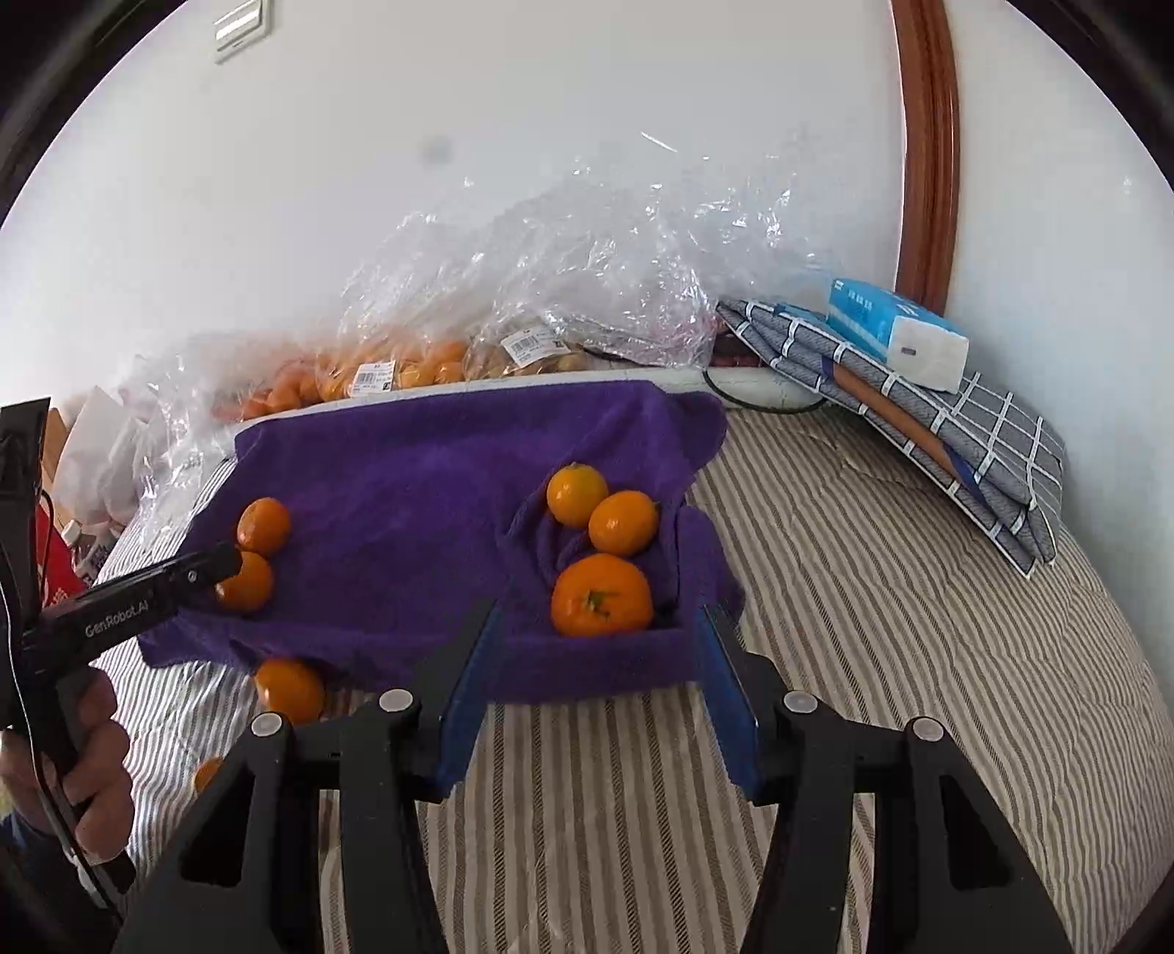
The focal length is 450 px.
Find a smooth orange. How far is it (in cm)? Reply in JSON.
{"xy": [601, 594], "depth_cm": 17.1}
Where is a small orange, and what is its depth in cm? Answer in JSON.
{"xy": [577, 488], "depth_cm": 23.4}
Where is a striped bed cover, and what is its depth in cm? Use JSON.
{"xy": [596, 826], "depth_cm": 13.7}
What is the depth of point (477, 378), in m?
0.37
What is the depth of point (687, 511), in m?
0.21
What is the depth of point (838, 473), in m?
0.28
